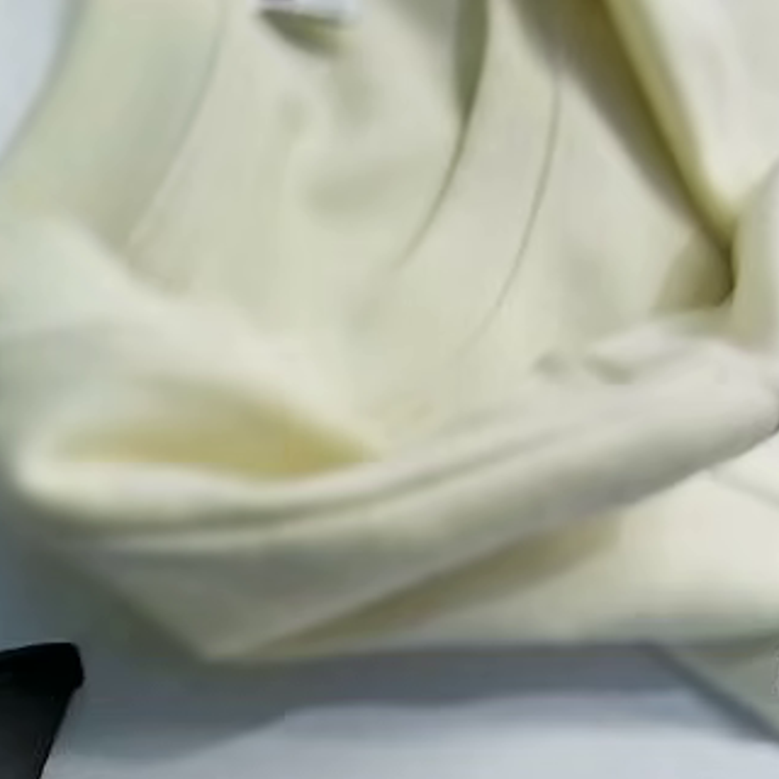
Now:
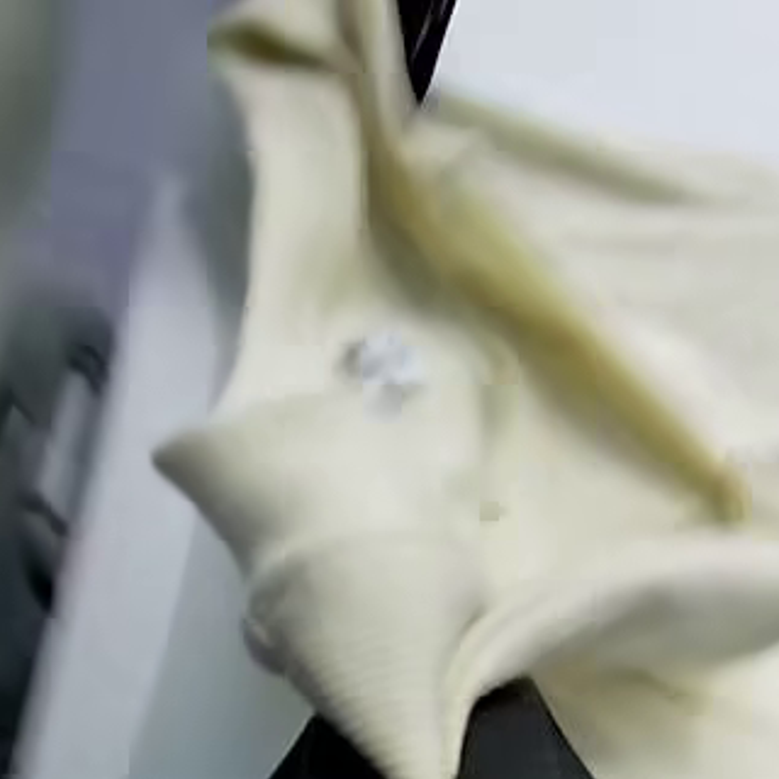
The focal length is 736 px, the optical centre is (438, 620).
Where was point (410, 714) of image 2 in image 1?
moved
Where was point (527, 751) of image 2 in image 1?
on the gripper
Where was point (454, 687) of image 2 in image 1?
moved
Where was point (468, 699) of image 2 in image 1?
moved
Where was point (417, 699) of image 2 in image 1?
moved
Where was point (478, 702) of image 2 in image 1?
moved
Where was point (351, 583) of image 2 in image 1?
moved
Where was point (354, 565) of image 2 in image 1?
moved
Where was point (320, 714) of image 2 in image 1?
on the gripper
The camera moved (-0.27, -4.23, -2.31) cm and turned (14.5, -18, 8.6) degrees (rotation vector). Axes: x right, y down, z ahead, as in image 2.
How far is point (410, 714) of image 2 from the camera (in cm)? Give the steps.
Match in image 1: it moved, so can't triangulate
Estimated depth ≈ 6.7 cm
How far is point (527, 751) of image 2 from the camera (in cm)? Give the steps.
Match in image 1: it moves with the camera, so can't triangulate
Estimated depth ≈ 6.8 cm
